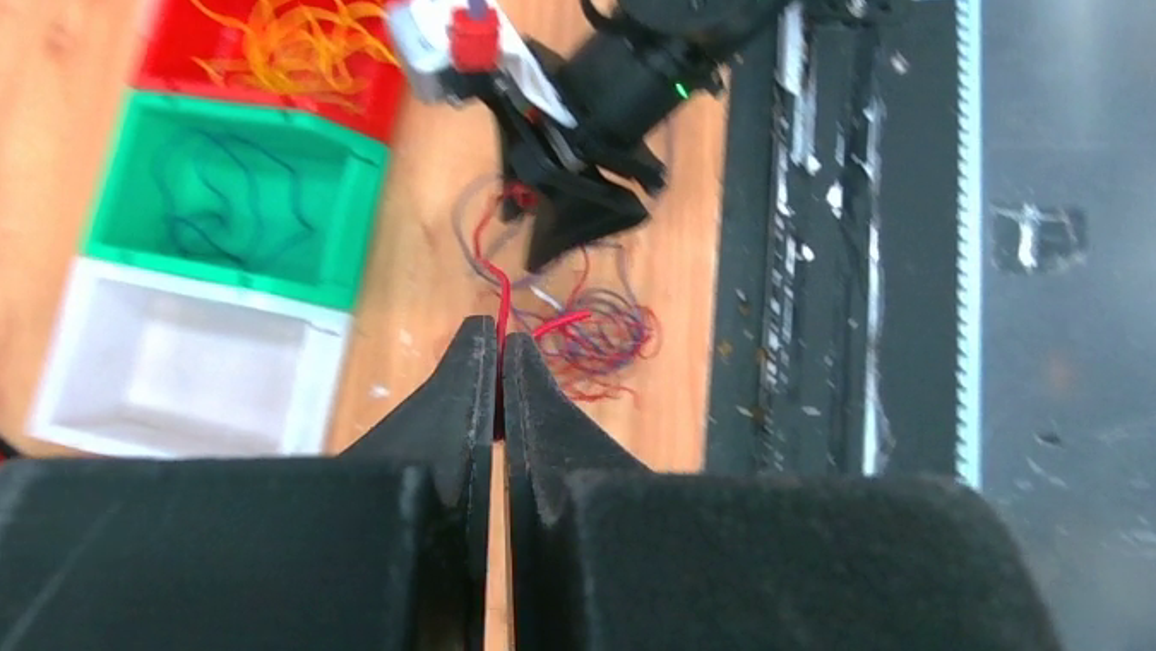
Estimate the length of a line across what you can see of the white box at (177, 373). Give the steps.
Real size ≈ 19.1 cm
Opposite edges: (51, 346), (332, 406)
Size in the image = sqrt((332 - 51)^2 + (406 - 346)^2) = 287 px
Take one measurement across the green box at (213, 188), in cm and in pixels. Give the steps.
Real size ≈ 18.4 cm
Opposite edges: (108, 166), (373, 222)
Size in the image = sqrt((373 - 108)^2 + (222 - 166)^2) = 271 px
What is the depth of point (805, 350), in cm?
49.0
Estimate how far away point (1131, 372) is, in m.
0.455
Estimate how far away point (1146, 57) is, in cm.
49.1
